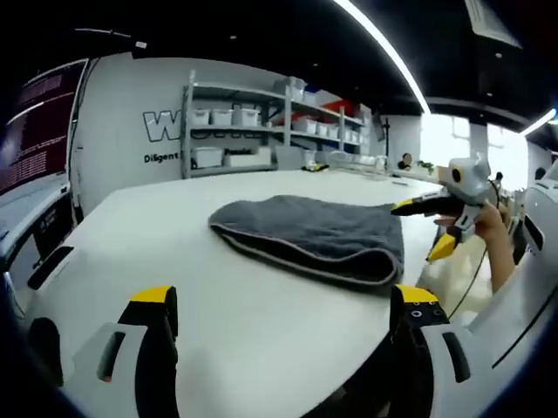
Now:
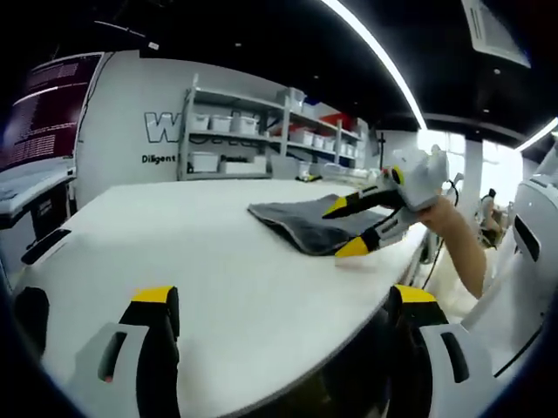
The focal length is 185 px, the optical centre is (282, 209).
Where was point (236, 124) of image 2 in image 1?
[238, 116]
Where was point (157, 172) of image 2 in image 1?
[161, 171]
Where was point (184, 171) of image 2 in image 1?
[188, 168]
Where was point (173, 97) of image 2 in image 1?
[171, 94]
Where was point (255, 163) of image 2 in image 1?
[259, 154]
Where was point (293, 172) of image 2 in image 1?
[299, 162]
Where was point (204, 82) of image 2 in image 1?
[201, 77]
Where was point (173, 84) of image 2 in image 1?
[169, 82]
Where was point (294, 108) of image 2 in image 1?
[295, 97]
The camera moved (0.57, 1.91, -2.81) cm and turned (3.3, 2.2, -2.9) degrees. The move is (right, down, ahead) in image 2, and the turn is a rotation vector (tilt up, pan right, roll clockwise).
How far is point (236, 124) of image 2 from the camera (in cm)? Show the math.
In image 1: (238, 116)
Lens distortion: too large to triangulate
Estimated depth ~ 236.0 cm
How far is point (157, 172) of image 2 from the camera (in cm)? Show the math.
In image 1: (161, 171)
Lens distortion: too large to triangulate
Estimated depth ~ 221.2 cm
